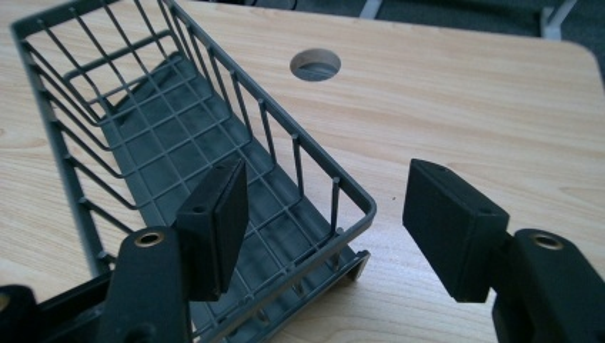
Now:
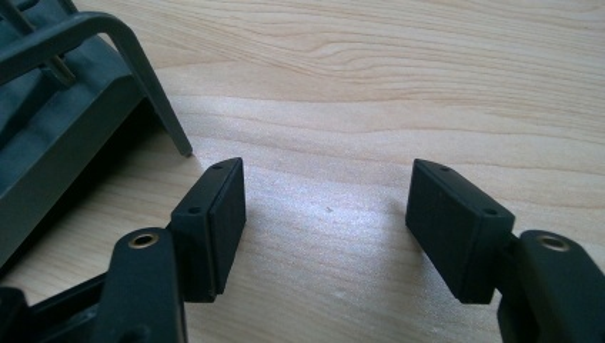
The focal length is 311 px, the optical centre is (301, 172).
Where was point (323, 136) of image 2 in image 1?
out of view
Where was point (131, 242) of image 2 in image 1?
on the gripper
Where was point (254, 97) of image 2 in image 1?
out of view
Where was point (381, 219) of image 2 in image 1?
out of view
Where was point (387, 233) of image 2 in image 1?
out of view
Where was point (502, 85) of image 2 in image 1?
out of view
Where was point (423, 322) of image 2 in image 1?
out of view
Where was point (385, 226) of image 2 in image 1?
out of view
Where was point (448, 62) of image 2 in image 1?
out of view
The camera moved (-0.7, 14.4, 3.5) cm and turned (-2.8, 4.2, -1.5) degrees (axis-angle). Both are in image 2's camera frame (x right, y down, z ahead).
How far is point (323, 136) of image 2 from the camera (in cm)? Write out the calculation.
Match in image 1: out of view, so can't triangulate
Depth by eye ≈ 12.0 cm
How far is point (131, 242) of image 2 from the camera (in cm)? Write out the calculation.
Match in image 1: it moves with the camera, so can't triangulate
Depth by eye ≈ 5.9 cm
